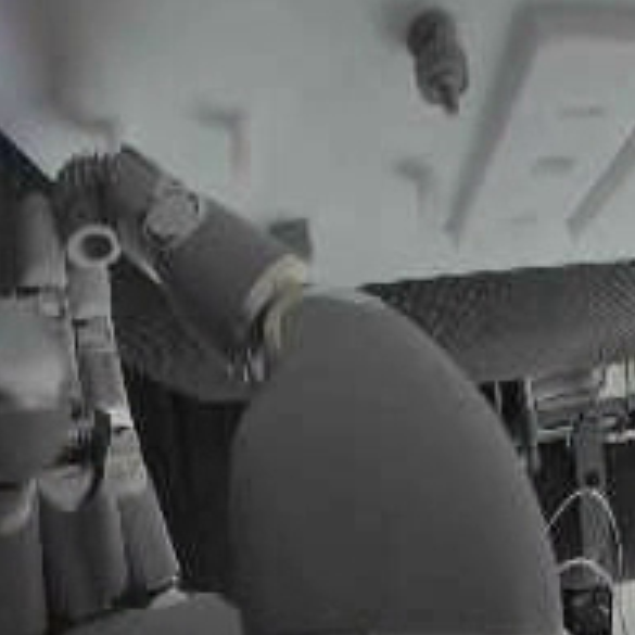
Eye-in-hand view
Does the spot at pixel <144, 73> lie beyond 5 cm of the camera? Yes.
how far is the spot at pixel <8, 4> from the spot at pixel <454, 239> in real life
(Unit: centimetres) 19.8 cm.
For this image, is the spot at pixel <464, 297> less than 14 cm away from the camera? No.
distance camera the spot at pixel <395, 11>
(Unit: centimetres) 10.4 cm.
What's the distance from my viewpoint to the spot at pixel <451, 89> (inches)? 4.1 in.
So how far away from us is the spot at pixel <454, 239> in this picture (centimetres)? 21.6 cm.
